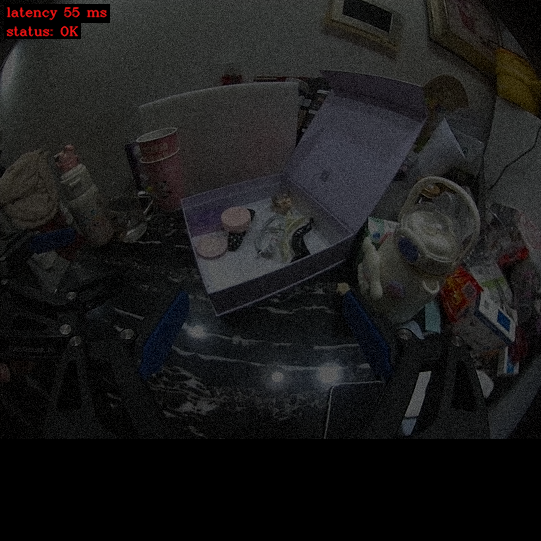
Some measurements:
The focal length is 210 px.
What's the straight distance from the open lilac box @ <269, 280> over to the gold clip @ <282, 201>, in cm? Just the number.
19.4
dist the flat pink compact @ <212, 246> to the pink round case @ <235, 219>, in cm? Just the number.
6.1
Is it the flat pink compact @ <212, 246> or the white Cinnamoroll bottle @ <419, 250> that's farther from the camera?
flat pink compact
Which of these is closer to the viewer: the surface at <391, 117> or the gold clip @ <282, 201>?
surface at <391, 117>
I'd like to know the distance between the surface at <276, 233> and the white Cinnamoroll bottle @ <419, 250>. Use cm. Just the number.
25.6
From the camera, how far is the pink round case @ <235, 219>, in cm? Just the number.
34.6
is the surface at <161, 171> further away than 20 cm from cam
Yep
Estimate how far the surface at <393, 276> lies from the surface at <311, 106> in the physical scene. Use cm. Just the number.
40.5
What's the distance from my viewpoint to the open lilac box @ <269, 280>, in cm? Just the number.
25.9
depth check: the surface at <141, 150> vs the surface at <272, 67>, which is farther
surface at <272, 67>
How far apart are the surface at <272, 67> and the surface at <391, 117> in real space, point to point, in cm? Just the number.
38.9
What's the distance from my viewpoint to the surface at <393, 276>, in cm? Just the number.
18.4
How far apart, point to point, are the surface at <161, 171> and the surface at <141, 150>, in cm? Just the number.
6.1
